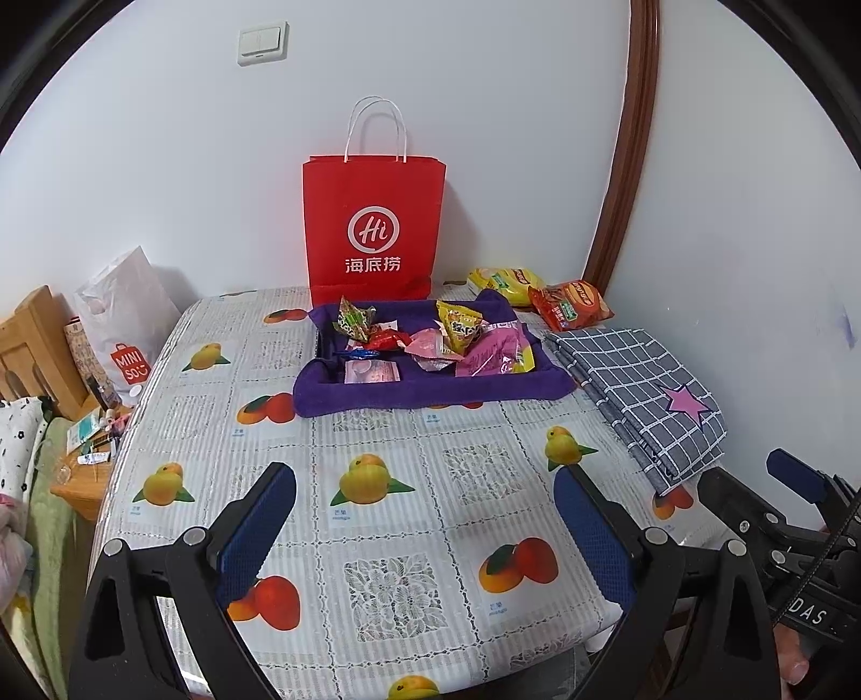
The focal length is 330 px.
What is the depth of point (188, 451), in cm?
32.1
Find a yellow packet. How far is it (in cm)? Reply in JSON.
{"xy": [461, 322], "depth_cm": 44.0}
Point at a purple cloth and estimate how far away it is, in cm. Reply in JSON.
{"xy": [321, 392], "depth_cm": 38.3}
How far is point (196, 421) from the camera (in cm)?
35.7
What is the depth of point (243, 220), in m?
0.529
